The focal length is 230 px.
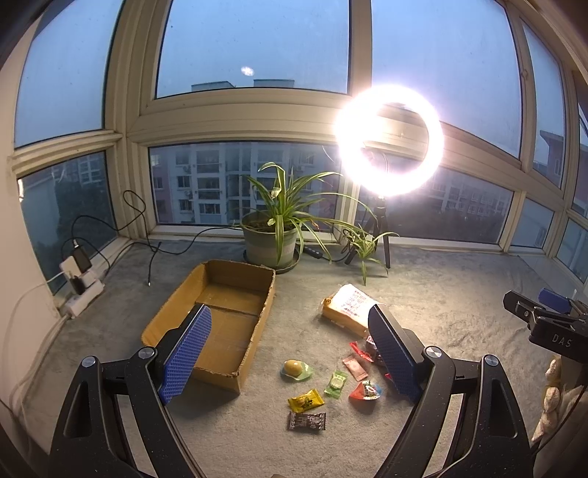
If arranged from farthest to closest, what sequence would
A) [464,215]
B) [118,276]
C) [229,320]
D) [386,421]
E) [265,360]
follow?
[464,215], [118,276], [229,320], [265,360], [386,421]

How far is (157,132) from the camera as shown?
1.753 ft

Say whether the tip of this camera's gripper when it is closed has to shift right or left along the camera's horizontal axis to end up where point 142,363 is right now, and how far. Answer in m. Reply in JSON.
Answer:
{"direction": "left", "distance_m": 0.054}

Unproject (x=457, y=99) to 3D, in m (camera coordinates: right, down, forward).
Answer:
(0.580, -0.503, 0.501)

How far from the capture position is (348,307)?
16.57 inches

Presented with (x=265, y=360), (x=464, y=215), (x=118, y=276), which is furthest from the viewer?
(x=464, y=215)

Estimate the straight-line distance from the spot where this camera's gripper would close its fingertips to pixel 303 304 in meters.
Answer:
0.358

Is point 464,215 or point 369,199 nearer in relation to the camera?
point 369,199

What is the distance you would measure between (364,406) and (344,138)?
1.681ft

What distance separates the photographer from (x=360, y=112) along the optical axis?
1.338 feet

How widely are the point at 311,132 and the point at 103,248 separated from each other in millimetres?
731

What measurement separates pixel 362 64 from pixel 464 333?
2.424 ft

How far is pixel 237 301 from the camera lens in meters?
0.460

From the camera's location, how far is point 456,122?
543mm

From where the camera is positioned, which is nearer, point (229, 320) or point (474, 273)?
point (229, 320)

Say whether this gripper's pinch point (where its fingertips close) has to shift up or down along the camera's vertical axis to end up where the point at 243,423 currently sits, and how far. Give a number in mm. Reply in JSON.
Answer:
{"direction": "down", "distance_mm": 213}

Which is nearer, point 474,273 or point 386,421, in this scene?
point 386,421

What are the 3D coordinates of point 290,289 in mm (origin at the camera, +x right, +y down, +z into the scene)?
(1, 104, 516)

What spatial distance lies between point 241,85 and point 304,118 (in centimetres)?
20.7

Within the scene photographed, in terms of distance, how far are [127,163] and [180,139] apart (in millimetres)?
209

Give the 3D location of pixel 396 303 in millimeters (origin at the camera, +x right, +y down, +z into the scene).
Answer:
(251, 140, 480)

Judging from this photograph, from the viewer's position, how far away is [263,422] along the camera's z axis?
0.794ft

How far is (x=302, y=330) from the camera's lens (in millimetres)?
409

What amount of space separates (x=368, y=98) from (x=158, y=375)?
527 mm

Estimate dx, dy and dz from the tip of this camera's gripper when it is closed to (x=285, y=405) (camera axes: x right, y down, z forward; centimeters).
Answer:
(-0.7, 20.0, 13.9)

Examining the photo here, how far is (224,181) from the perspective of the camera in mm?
679

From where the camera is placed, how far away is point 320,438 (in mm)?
222
